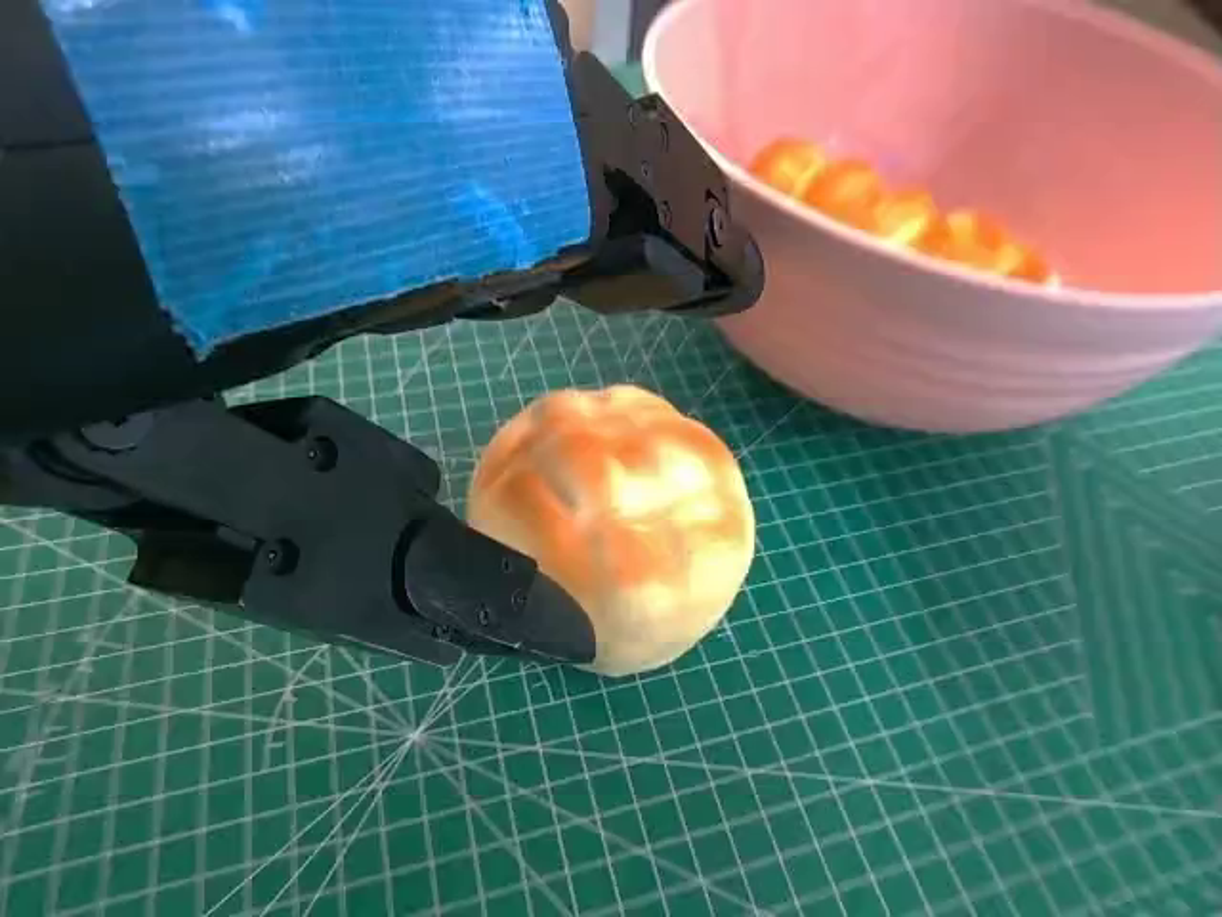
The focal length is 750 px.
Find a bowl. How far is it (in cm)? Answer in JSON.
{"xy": [955, 365], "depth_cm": 18.0}
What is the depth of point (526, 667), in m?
0.192
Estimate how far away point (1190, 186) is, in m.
0.238
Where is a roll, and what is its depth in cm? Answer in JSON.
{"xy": [611, 526], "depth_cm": 16.2}
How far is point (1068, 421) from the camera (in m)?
0.270
